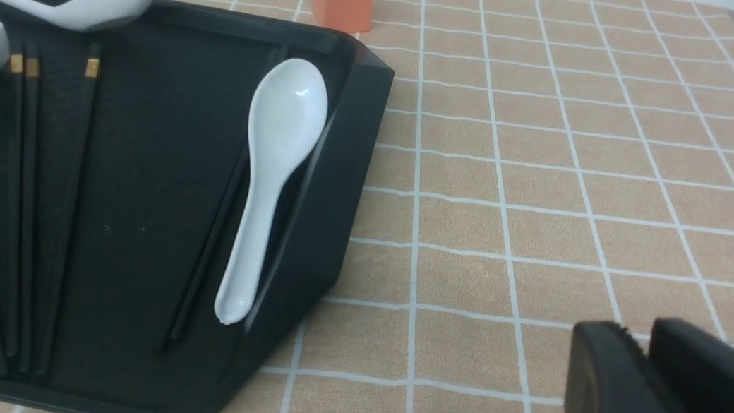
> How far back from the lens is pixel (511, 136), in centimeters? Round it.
It's 41 centimeters away.
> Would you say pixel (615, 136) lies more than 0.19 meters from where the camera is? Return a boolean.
true
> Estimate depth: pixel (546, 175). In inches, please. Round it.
Estimated at 15 inches.
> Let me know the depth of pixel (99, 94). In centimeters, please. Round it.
The camera is 40 centimeters from pixel (99, 94).
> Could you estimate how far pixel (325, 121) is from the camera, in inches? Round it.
It's about 15 inches away.
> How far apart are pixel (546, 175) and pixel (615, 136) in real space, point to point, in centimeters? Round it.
It comes to 7 centimeters.
